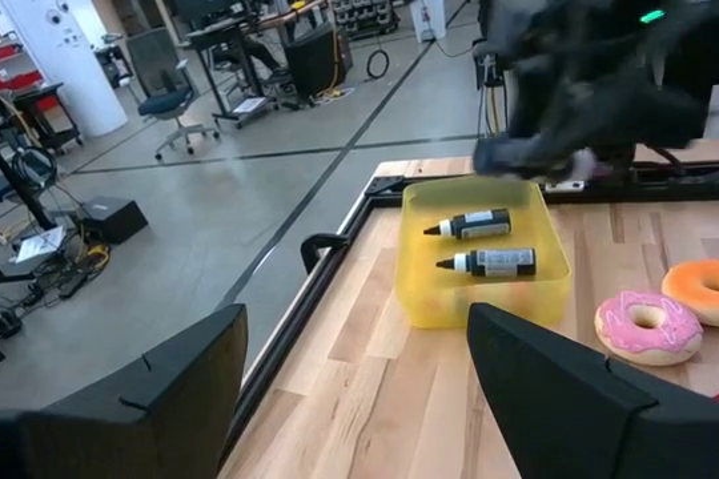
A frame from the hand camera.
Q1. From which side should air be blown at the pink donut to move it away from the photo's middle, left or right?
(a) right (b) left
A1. (b)

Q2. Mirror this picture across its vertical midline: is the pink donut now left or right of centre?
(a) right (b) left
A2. (b)

